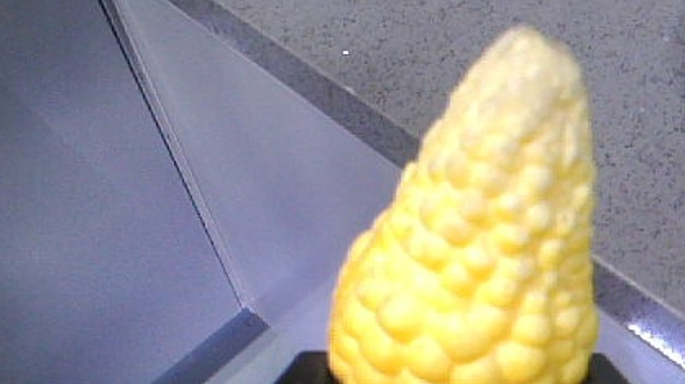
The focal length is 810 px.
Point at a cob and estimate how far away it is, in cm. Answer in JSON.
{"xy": [464, 332], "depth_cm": 9.7}
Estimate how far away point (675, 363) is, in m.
0.443
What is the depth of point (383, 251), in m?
0.103
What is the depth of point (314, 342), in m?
1.113
